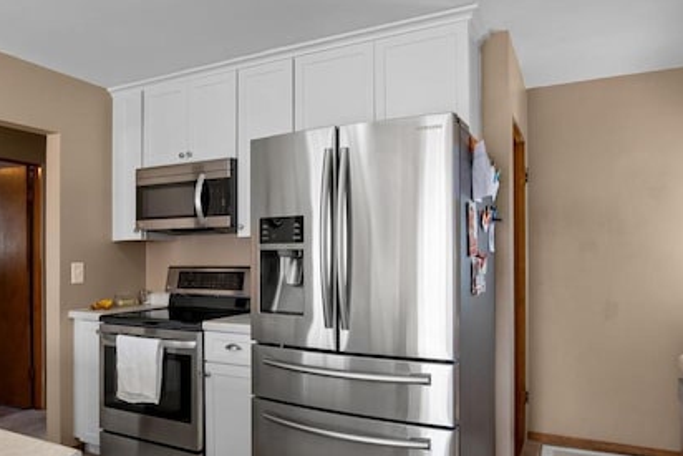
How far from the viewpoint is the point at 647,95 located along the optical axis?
3508 millimetres

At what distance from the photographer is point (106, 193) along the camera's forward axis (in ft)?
11.7

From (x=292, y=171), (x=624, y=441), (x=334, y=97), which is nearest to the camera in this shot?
(x=292, y=171)

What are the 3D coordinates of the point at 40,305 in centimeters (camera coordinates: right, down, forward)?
(-248, 64, 412)

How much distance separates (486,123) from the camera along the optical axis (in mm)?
2820

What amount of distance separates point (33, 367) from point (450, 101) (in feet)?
12.5

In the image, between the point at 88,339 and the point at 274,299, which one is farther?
the point at 88,339

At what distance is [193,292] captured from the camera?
3512 millimetres

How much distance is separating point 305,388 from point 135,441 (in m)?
1.36

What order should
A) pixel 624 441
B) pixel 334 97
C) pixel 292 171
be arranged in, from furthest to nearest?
1. pixel 624 441
2. pixel 334 97
3. pixel 292 171

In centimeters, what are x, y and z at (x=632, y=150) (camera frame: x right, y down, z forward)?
(186, -49, 352)

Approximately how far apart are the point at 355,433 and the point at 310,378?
11.3 inches

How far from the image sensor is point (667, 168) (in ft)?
11.3

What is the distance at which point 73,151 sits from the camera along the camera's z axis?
3343 mm

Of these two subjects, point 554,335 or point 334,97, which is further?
point 554,335

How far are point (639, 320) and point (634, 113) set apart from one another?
4.37ft

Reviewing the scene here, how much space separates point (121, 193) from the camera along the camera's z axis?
3.57 m

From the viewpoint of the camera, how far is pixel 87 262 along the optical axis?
338 cm

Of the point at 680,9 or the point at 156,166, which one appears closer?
the point at 680,9

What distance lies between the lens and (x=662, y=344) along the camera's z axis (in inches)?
133

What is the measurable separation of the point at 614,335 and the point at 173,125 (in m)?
3.18

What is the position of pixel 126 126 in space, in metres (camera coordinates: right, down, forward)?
(-1.49, -0.69, 3.59)

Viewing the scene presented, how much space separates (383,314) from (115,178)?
2.44 m
